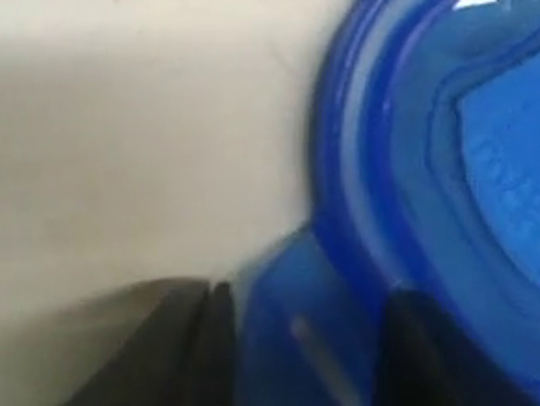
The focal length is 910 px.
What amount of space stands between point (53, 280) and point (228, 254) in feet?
0.076

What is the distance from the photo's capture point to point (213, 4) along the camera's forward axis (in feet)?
0.401

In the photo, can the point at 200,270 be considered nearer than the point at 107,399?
No

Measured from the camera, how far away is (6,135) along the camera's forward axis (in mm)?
118

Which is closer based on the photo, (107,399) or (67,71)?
(107,399)

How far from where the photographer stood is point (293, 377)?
129 millimetres

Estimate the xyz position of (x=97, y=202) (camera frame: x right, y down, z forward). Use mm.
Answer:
(-23, 0, 121)

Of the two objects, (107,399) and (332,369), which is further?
(332,369)

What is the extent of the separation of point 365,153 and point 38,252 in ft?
0.148

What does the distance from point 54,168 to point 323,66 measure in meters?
0.039

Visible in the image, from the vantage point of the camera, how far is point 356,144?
124 millimetres

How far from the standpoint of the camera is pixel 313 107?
0.127m

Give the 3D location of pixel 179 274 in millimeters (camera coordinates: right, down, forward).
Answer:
(-12, 10, 125)

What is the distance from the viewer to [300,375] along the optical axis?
0.129 m

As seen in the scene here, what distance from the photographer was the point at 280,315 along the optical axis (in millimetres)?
128

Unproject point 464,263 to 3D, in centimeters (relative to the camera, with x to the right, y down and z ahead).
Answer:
(2.8, 0.9, 13.4)

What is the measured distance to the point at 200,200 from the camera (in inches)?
4.89

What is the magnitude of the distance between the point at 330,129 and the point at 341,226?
0.013 metres

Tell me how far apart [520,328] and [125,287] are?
5.8cm

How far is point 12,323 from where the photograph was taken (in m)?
0.120
